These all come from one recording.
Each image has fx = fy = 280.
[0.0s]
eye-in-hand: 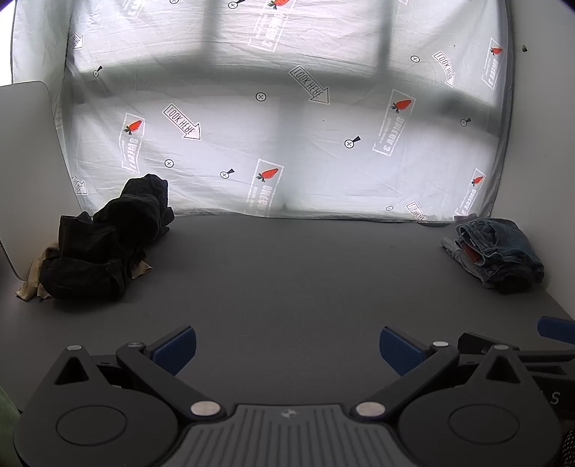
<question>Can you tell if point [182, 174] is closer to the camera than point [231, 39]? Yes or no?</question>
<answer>no</answer>
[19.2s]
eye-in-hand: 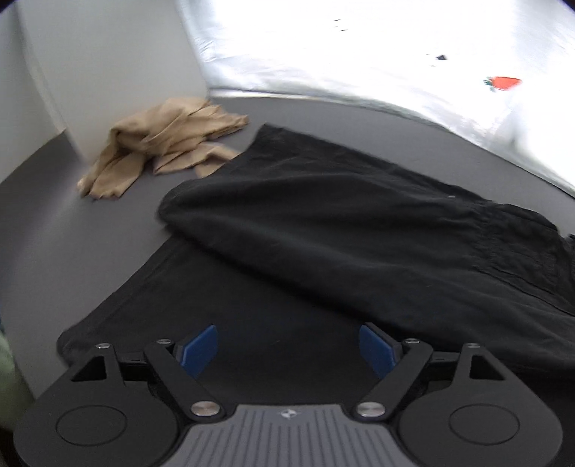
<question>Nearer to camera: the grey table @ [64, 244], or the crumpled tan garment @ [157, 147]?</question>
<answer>the grey table</answer>
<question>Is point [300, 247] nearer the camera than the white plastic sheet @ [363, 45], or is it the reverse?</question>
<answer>point [300, 247]</answer>
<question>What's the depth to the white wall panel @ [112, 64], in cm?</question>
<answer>44.2 centimeters</answer>
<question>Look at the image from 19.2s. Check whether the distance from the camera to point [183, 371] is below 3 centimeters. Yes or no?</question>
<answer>no</answer>
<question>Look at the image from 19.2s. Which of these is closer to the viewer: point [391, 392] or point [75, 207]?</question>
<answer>point [391, 392]</answer>
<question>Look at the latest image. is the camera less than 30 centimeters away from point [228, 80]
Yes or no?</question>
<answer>no</answer>
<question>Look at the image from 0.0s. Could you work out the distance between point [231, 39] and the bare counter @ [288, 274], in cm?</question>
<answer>71.1 centimeters</answer>
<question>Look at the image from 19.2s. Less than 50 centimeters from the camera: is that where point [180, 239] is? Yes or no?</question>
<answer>yes</answer>
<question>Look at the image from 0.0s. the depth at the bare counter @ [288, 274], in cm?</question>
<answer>66.6 centimeters</answer>
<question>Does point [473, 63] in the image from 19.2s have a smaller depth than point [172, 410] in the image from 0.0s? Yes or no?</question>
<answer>no</answer>
